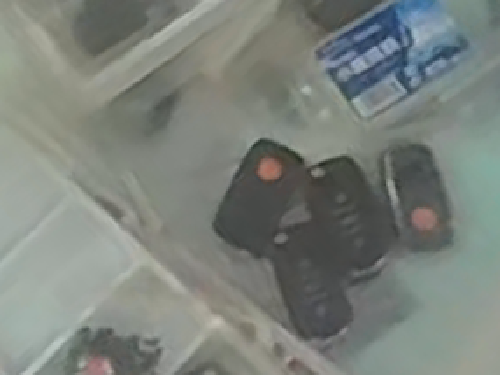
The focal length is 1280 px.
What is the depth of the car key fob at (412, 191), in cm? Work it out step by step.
Endpoints: (401, 143), (435, 251)
Real size ~ 6.6 cm
Size in pixels = sqrt((435 - 401)**2 + (251 - 143)**2) = 113 px
Depth = focal length * real size / size in pixels = 1280 * 6.6 / 113 = 74.8 cm
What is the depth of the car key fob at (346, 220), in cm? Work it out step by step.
Endpoints: (323, 161), (375, 275)
Real size ~ 7.3 cm
Size in pixels = sqrt((375 - 323)**2 + (275 - 161)**2) = 125 px
Depth = focal length * real size / size in pixels = 1280 * 7.3 / 125 = 74.8 cm
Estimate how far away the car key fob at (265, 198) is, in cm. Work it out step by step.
Endpoints: (291, 148), (231, 247)
Real size ~ 6.7 cm
Size in pixels = sqrt((291 - 231)**2 + (247 - 148)**2) = 116 px
Depth = focal length * real size / size in pixels = 1280 * 6.7 / 116 = 73.9 cm
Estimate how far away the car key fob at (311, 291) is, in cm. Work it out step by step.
Endpoints: (289, 238), (327, 343)
Real size ~ 6.3 cm
Size in pixels = sqrt((327 - 289)**2 + (343 - 238)**2) = 112 px
Depth = focal length * real size / size in pixels = 1280 * 6.3 / 112 = 72.0 cm
